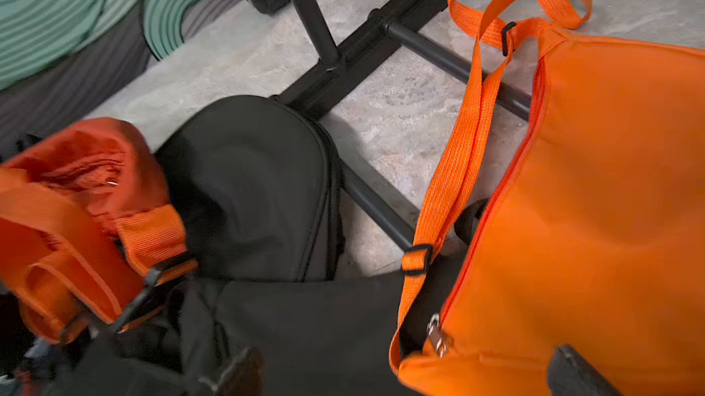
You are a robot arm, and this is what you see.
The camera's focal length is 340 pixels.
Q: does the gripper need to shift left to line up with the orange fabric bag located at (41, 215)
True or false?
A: true
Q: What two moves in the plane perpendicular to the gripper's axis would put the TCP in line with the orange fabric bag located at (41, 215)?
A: left by 278 millimeters, down by 59 millimeters
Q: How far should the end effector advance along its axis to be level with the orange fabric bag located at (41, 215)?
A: around 157 millimeters
